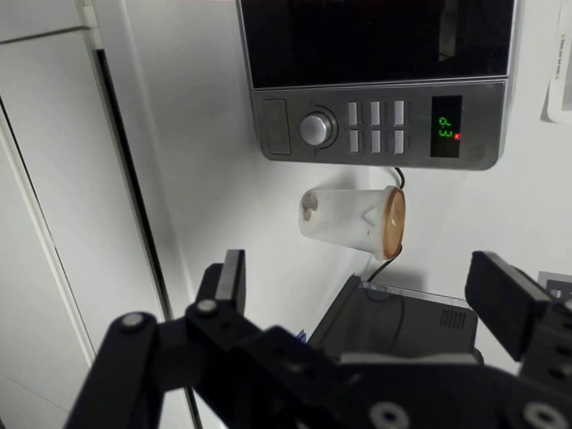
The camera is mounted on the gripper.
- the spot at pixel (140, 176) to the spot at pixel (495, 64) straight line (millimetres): 302
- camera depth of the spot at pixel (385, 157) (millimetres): 402
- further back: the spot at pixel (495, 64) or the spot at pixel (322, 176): spot at pixel (322, 176)
